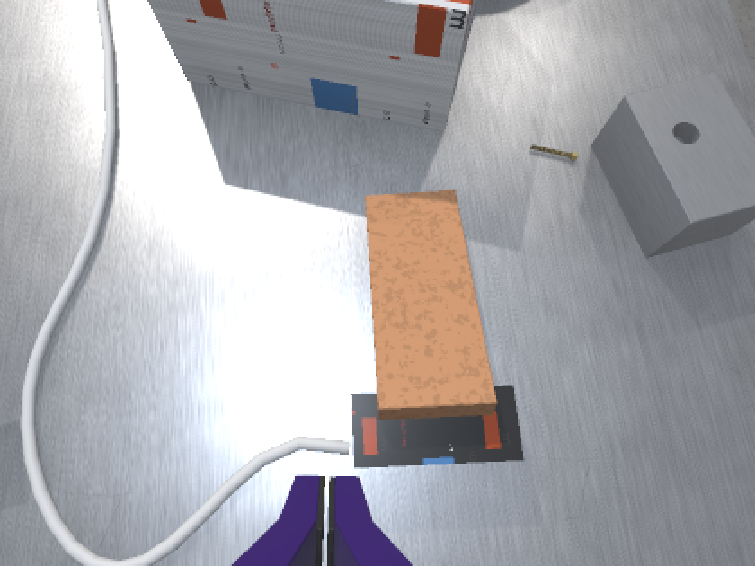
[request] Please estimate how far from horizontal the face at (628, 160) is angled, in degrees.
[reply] Around 90 degrees.
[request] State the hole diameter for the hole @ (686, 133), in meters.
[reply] Around 0.013 m.
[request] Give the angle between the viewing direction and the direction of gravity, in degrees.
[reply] Around 19 degrees.
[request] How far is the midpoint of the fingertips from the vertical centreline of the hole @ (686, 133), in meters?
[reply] Around 0.235 m.
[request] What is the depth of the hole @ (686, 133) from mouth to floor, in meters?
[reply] Around 0.012 m.
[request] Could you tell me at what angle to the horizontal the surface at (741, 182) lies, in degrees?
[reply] Around 0 degrees.
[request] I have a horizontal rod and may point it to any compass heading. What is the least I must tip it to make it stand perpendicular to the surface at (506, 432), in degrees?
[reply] Around 90 degrees.
